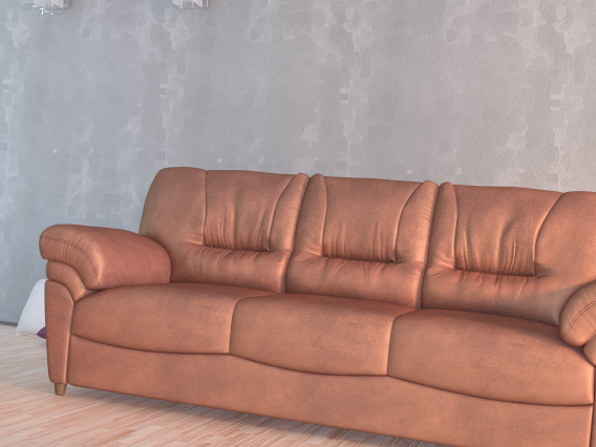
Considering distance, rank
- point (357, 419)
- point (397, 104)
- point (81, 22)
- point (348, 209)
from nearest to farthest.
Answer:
point (357, 419) → point (348, 209) → point (397, 104) → point (81, 22)

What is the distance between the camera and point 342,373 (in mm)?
3151

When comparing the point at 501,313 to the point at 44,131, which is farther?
the point at 44,131

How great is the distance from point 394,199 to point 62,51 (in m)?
2.55

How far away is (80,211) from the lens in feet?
17.7

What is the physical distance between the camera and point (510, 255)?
147 inches

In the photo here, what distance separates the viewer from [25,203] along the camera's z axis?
549 cm

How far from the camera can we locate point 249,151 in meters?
5.12

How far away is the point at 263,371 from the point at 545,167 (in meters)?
2.13

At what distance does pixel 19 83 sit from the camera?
5531 millimetres

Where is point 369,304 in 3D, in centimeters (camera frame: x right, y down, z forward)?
(26, 30, 345)

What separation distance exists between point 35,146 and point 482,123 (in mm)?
2590

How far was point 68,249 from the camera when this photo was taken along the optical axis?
11.3ft

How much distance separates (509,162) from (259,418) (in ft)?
6.71

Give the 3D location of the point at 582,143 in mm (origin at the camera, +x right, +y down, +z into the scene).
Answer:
(1372, -387, 4662)

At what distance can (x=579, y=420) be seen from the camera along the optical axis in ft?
9.69

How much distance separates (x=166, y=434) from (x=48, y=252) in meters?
0.91

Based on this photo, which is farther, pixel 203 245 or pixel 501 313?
pixel 203 245

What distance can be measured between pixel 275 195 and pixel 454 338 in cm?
126

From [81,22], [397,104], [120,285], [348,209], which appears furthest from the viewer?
[81,22]

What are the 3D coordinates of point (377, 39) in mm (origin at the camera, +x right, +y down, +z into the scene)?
(410, -962, 4953)

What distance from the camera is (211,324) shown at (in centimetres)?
328
